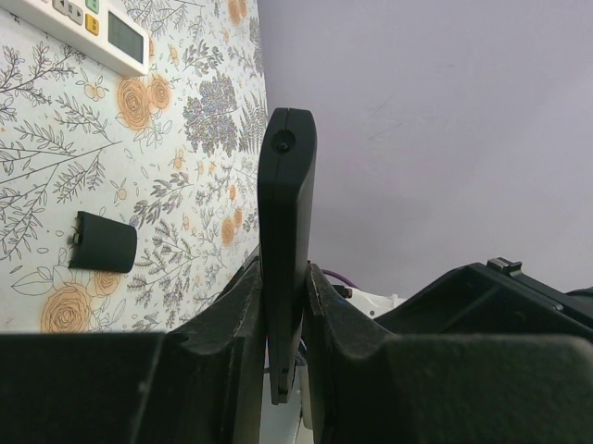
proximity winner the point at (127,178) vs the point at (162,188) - the point at (127,178)
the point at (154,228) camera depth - 32.5 centimetres
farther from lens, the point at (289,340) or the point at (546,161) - the point at (546,161)
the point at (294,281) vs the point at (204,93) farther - the point at (204,93)
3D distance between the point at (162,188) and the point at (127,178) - 4.9 centimetres
